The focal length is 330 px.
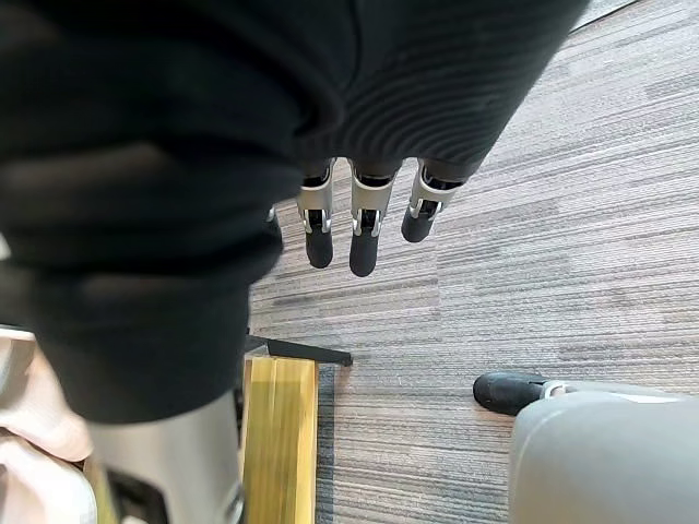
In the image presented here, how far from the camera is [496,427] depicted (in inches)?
21.05

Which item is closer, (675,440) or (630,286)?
(675,440)

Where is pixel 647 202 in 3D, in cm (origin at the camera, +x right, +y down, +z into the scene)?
(47.4, -11.7, 50.7)

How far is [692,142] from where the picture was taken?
1.625 ft

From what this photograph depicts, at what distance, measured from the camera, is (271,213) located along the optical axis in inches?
2.39

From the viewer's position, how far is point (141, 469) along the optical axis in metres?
0.055

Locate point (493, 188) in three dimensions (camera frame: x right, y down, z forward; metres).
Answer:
(0.289, -0.170, 0.628)

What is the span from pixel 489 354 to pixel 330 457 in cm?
36.6

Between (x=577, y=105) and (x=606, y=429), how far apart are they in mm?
669

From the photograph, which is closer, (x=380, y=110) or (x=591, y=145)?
(x=380, y=110)

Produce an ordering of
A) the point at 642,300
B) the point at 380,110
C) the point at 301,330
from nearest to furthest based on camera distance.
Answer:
the point at 380,110 < the point at 642,300 < the point at 301,330

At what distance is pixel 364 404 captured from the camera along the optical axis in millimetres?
648

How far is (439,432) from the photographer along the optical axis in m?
0.572

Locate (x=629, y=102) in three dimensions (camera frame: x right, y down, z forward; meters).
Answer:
(0.488, -0.298, 0.550)

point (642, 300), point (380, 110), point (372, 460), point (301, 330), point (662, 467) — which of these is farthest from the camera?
point (301, 330)

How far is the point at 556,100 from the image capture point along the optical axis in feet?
2.002

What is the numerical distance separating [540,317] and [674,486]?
49.2 cm

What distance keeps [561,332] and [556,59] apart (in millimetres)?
520

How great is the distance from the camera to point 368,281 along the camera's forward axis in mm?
706

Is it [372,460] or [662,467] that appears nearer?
[662,467]

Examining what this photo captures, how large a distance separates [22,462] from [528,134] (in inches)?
32.69

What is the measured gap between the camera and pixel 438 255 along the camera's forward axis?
64.7 centimetres

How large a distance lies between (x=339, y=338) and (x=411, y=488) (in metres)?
0.296
